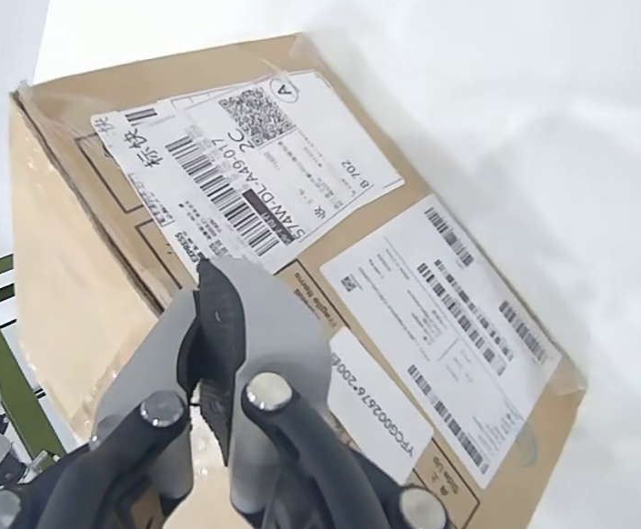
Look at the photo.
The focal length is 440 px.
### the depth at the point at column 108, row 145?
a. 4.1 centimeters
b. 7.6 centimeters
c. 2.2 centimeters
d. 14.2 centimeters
d.

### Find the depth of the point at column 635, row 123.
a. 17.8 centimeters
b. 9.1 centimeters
a.

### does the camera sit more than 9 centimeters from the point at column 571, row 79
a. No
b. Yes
b.

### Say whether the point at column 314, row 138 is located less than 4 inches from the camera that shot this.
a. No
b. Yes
a.

